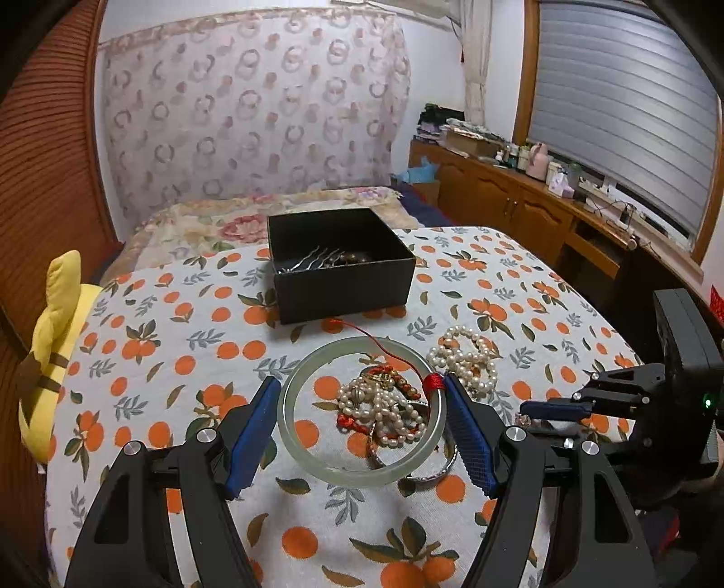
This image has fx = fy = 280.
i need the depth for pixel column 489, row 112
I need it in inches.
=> about 62.6in
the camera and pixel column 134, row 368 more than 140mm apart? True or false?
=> true
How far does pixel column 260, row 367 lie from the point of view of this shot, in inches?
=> about 8.3in
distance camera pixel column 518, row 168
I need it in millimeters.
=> about 1471mm
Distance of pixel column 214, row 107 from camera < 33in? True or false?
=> false
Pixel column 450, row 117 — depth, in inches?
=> about 66.9in
